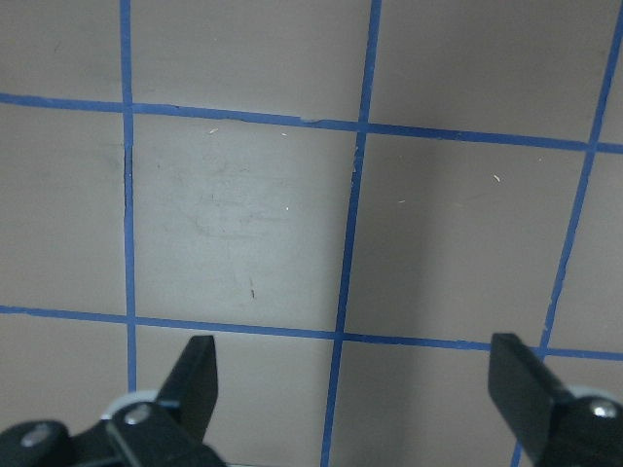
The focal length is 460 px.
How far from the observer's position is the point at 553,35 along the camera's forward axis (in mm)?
443

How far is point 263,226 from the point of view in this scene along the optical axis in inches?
19.42

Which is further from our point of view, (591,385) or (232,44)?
(591,385)

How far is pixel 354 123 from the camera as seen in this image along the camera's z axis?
1.525 feet

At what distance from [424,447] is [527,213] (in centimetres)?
31.3

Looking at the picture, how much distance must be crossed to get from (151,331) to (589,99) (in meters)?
0.534

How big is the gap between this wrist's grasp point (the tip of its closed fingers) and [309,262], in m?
0.346

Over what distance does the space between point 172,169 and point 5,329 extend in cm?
28.0

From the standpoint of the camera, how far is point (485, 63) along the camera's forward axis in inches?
17.72

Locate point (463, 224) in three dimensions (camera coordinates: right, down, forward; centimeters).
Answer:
(15.6, -0.8, 49.3)

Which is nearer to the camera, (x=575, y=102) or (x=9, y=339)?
(x=575, y=102)

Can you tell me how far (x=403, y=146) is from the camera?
1.546 feet

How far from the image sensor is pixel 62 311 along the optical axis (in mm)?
519

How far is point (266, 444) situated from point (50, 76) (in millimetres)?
480

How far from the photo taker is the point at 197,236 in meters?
0.497

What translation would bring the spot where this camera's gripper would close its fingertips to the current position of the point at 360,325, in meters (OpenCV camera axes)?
(0.036, 0.069, 0.365)

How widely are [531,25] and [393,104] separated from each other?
15.0cm

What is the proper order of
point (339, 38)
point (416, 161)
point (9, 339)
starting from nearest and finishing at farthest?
point (339, 38) → point (416, 161) → point (9, 339)

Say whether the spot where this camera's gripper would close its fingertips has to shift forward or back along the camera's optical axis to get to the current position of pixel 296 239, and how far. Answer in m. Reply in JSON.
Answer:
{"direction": "forward", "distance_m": 0.338}

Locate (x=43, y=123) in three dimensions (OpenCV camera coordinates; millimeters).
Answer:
(-283, -112, 464)

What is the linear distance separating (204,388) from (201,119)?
380 mm

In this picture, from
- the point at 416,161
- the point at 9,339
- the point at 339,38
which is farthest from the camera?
the point at 9,339

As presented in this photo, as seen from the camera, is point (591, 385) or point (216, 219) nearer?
point (216, 219)

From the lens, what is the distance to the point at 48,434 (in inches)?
3.64

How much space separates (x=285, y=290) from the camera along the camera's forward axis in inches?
20.21

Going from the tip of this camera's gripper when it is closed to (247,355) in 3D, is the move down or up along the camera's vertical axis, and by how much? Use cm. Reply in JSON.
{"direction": "down", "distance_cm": 10.7}

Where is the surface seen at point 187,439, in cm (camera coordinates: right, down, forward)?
(-2.5, 3.9, 8.5)
